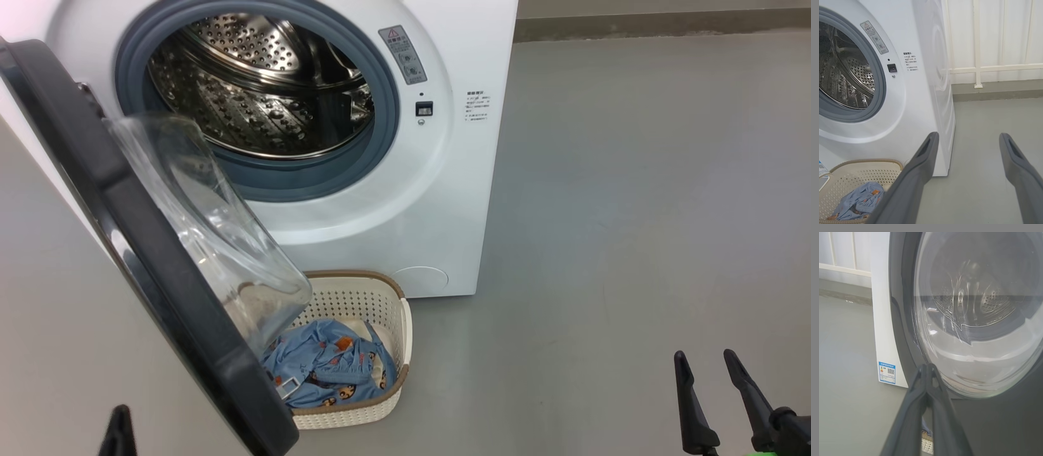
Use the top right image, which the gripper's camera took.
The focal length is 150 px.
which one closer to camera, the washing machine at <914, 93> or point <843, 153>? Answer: The washing machine at <914, 93>, it seems.
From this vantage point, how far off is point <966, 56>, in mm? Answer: Its depth is about 1140 mm.
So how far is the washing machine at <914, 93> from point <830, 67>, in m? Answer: It comes to 0.395 m.
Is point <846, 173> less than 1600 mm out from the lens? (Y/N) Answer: Y
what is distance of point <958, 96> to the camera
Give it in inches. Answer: I'd say 45.5 in.
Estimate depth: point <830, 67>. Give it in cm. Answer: Estimated at 63.9 cm.
